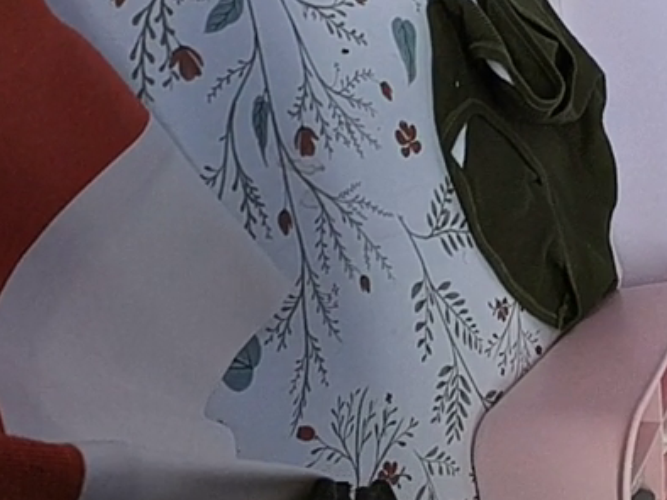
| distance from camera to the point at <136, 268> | 153 mm. |
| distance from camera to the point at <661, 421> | 293 mm. |
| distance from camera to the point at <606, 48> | 376 mm. |
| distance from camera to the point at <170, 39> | 166 mm. |
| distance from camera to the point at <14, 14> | 122 mm. |
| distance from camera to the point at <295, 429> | 191 mm. |
